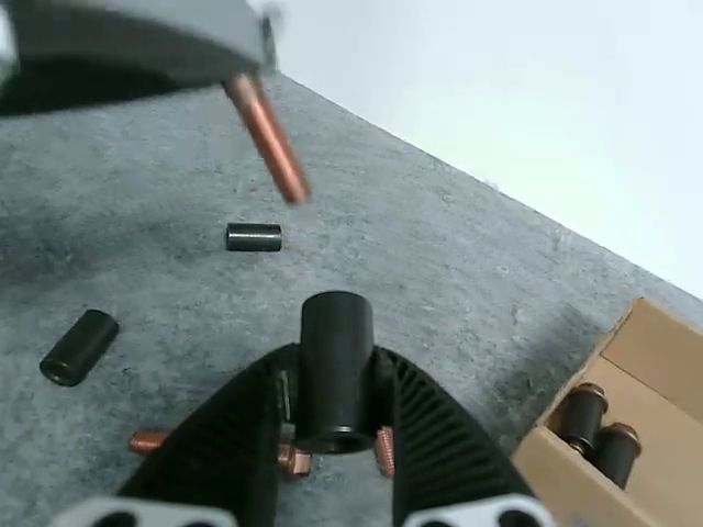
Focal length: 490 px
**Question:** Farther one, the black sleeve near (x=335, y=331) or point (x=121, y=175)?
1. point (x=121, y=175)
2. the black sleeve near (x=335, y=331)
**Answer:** 1

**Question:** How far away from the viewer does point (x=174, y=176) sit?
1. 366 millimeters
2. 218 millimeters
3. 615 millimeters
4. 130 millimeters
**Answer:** 1

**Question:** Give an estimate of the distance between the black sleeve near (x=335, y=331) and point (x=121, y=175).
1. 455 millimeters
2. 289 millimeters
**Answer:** 2

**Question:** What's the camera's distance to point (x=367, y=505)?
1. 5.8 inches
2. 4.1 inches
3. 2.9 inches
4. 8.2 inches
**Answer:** 4

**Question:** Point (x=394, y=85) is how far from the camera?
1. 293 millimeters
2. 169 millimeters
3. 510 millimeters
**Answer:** 3

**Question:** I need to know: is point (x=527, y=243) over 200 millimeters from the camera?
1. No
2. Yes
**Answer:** 2

